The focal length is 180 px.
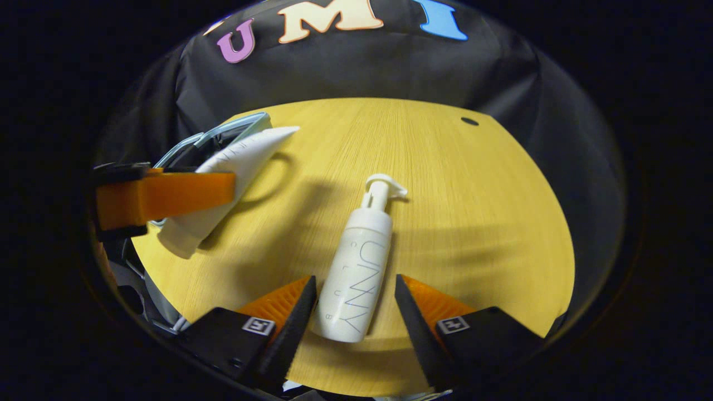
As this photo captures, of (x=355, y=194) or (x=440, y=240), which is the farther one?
(x=355, y=194)

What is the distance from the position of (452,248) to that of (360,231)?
4.59 inches

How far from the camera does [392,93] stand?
1.742ft

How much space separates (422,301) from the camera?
98 mm

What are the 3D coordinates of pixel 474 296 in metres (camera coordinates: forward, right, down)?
(0.140, 0.129, 0.113)

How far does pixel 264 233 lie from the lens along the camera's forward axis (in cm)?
21.5

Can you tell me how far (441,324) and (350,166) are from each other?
27.6cm

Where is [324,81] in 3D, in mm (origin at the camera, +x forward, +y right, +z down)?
(517, -124, -533)

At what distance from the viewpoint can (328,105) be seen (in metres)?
0.533

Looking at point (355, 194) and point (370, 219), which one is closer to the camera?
point (370, 219)

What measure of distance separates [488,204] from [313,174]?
0.284m

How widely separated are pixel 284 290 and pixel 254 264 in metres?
0.103

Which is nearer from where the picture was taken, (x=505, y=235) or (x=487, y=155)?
(x=505, y=235)

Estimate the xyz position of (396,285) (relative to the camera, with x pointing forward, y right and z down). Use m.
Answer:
(0.142, 0.035, 0.081)

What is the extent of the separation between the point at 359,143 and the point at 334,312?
0.324m

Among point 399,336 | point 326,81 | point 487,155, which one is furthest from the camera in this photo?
point 326,81

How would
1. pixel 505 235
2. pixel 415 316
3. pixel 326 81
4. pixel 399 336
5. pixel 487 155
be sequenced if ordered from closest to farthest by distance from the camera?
pixel 415 316 < pixel 399 336 < pixel 505 235 < pixel 487 155 < pixel 326 81

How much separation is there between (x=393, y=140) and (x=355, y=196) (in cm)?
18.0

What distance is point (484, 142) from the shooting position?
12.83 inches

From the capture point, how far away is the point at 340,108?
49.3 cm

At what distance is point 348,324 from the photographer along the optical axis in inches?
3.99

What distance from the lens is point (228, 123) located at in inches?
13.04

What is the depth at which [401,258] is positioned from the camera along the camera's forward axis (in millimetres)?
183
